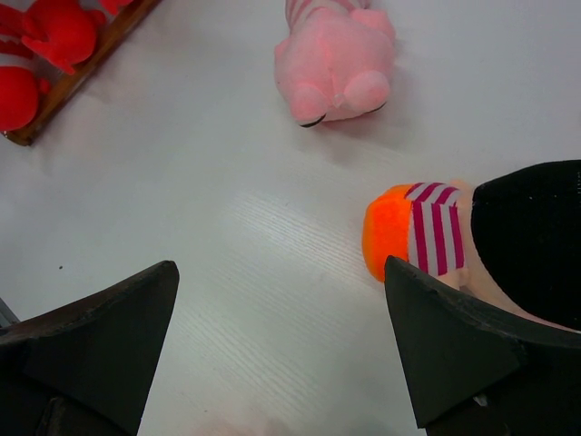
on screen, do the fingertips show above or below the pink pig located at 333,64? below
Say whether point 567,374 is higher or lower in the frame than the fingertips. lower
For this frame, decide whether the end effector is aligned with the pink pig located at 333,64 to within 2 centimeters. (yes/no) no
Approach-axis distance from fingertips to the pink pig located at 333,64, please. 21.4 centimeters
